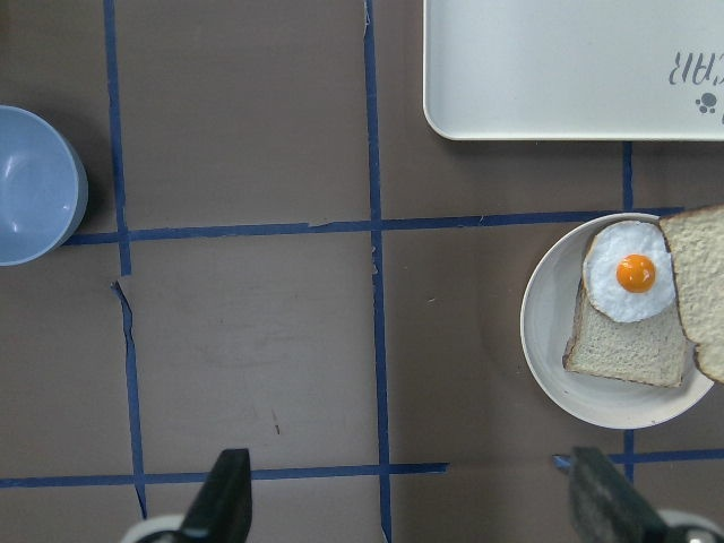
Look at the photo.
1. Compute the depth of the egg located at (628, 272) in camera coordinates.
0.467 m
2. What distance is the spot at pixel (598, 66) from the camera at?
0.486 m
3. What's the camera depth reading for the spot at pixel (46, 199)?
0.489 m
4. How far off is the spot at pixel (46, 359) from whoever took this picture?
0.503 m
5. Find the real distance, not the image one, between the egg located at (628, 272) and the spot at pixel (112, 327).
0.482 m
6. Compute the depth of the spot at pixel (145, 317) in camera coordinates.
0.501 m
